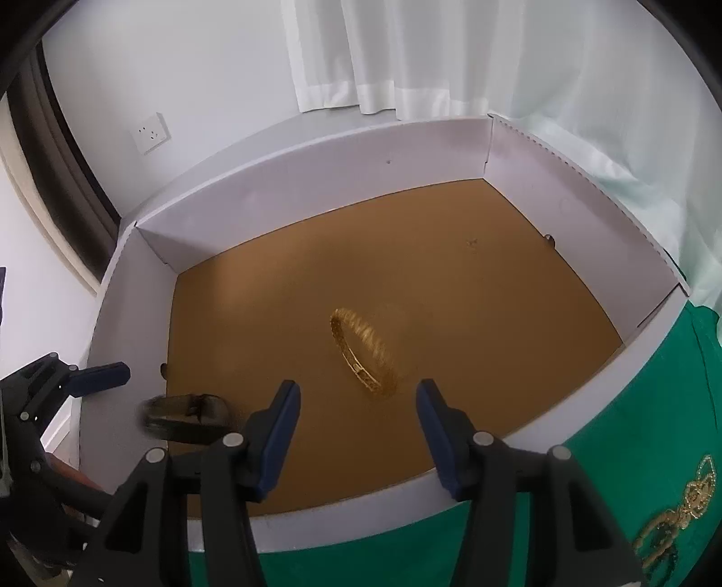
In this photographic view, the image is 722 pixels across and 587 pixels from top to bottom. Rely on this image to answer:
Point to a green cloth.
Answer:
(654, 406)

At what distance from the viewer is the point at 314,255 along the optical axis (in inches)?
10.92

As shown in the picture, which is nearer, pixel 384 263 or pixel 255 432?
pixel 255 432

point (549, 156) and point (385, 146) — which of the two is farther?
point (385, 146)

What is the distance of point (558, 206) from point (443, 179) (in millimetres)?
154

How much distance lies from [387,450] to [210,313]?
210 mm

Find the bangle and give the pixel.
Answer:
(364,352)

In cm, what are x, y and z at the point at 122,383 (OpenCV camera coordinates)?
(-16.7, 5.1, 14.0)

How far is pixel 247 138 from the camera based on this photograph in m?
0.602

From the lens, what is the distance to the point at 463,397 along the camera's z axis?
7.25 inches

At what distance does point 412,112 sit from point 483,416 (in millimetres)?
606

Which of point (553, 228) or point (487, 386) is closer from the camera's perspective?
point (487, 386)

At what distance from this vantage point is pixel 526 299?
0.730 feet

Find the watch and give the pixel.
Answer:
(184,417)

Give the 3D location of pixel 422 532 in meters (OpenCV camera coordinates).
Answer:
(0.042, 0.142, 0.133)

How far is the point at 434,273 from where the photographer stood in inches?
9.79

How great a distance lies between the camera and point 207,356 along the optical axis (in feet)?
0.741

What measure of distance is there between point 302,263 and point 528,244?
0.245 metres

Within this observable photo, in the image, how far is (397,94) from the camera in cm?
47.9

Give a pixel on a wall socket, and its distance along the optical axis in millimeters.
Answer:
(152, 130), 435 millimeters

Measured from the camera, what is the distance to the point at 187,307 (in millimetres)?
263
